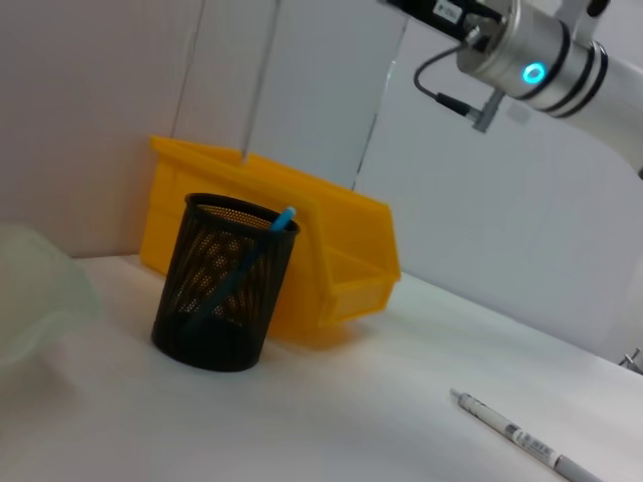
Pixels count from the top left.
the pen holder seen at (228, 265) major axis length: 129mm
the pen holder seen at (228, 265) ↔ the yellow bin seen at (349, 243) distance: 217mm
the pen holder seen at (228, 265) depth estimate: 400mm
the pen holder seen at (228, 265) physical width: 76mm
